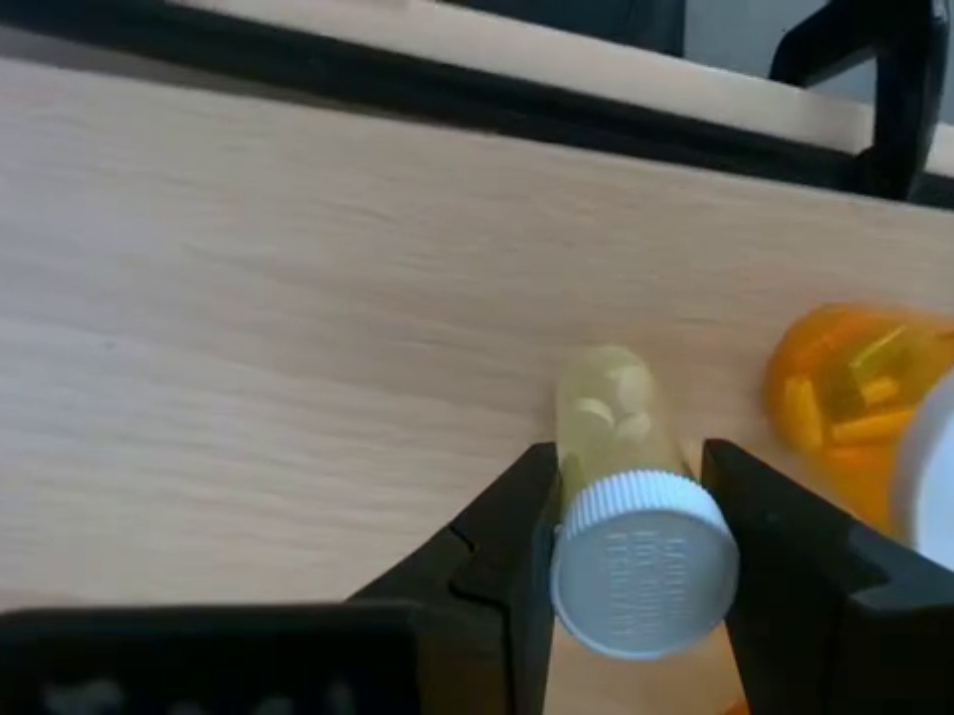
which is deeper the translucent yellow-orange bottle at (865, 356) or the white cap at (644, 574)
translucent yellow-orange bottle
Hey, how wide's the white cap at (644, 574), in metres?
0.022
Judging from the image, how far is the white cap at (644, 574) from the translucent yellow-orange bottle at (865, 356), in metres?
0.081
